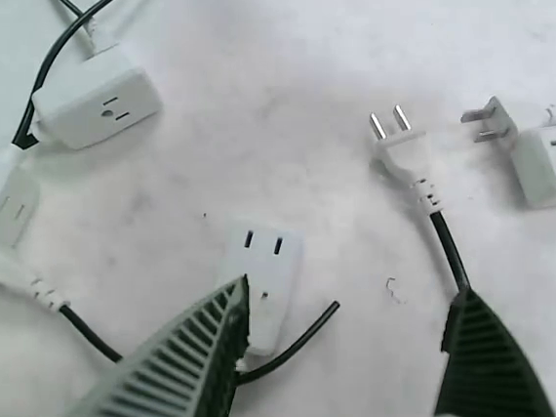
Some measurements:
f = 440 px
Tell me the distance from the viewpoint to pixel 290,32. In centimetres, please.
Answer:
I'd estimate 23.6 cm.
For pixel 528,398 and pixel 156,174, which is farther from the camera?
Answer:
I think pixel 156,174.
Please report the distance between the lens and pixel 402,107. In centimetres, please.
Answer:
About 21.3 cm from the camera.
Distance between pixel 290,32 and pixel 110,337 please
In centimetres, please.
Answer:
Around 17.4 cm, point to point.
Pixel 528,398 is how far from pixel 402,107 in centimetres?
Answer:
Roughly 15.5 cm in a straight line.
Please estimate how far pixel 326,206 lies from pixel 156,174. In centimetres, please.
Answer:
Around 8.3 cm.
